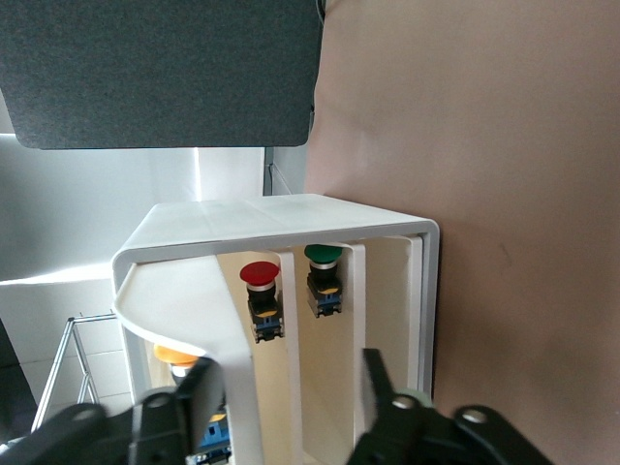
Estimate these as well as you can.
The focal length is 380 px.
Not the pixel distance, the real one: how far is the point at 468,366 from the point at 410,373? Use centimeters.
7.4 cm
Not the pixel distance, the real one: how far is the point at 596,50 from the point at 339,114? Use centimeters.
39.9 cm
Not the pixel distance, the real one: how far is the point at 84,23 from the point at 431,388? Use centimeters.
266.0 cm
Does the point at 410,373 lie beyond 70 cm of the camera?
No
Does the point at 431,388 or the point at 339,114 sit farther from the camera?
The point at 339,114
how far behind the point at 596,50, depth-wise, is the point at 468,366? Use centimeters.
12.8 cm
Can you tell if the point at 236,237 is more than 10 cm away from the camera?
Yes
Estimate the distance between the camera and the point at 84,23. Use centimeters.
214.9 cm
